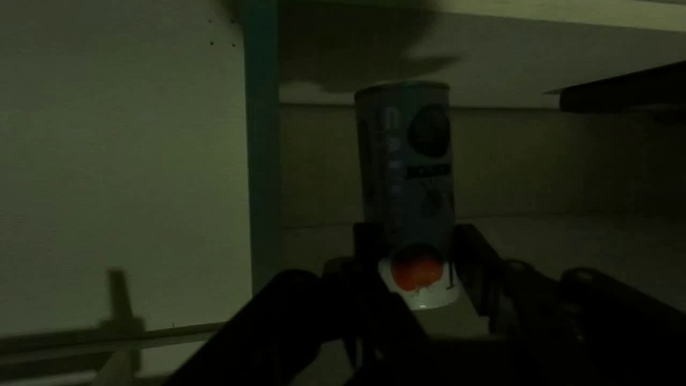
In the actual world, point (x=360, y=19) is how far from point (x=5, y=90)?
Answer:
around 20.2in
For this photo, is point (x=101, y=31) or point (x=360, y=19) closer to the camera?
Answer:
point (x=360, y=19)
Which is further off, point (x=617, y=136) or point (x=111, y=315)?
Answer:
point (x=617, y=136)
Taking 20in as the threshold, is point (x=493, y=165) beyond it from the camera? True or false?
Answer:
true
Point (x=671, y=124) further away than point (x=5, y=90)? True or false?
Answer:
true
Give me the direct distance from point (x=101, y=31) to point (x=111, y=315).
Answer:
around 14.5in
